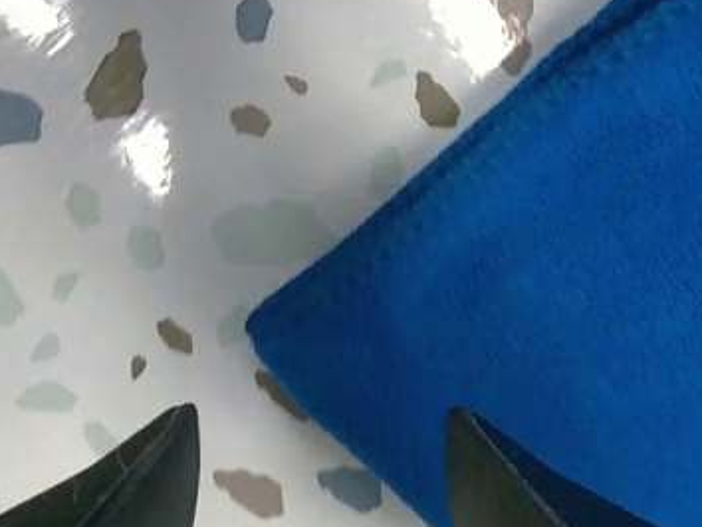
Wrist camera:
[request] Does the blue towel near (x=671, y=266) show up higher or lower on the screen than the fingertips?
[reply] higher
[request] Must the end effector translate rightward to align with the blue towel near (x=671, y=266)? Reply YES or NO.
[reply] YES
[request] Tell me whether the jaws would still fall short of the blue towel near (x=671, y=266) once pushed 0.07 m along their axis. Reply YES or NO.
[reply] NO
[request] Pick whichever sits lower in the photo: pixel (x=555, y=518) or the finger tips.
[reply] pixel (x=555, y=518)
